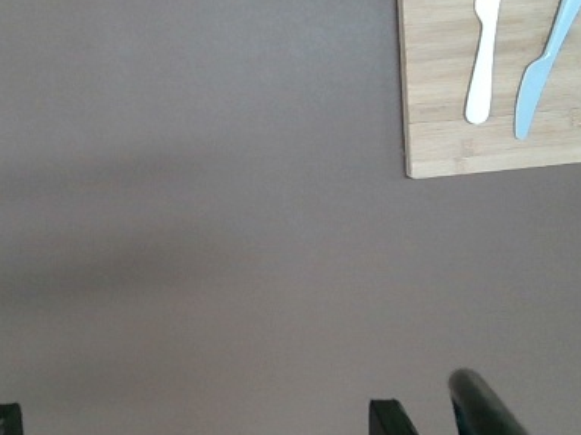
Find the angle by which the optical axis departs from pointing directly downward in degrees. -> 14°.
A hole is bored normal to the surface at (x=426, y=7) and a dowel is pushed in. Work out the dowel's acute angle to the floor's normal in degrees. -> 1°.
